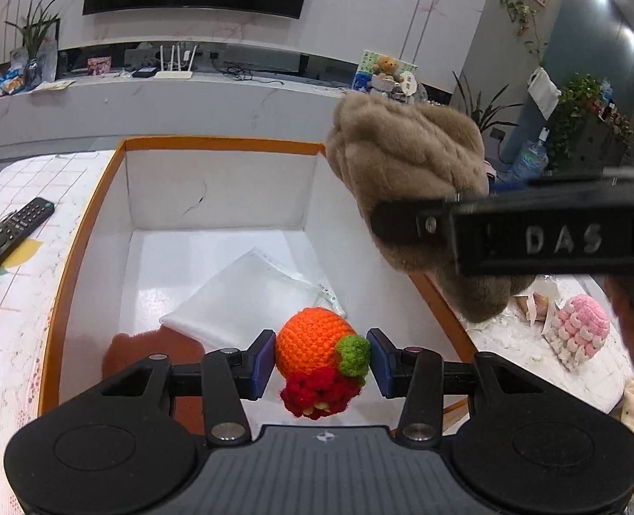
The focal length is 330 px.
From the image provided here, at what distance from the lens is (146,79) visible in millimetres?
1248

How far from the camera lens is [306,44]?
1.55 m

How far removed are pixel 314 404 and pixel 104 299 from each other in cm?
17.6

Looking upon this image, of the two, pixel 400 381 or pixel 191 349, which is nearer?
pixel 400 381

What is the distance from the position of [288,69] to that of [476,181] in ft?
6.07

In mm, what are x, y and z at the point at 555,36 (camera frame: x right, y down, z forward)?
(1875, -1769, 1599)

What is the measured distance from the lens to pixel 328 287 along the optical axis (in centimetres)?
32.5

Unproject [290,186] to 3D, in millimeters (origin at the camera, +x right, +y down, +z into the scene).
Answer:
(-29, -78, 353)

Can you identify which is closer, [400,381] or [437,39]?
[400,381]

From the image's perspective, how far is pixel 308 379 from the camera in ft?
0.40

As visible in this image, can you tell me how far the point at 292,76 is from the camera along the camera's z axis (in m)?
1.66

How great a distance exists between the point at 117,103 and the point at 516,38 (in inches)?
102.30

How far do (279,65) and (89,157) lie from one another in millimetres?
1502

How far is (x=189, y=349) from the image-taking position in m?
0.21

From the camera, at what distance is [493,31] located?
1.60 meters

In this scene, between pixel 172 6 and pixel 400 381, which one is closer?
pixel 400 381

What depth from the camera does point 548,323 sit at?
34.9cm
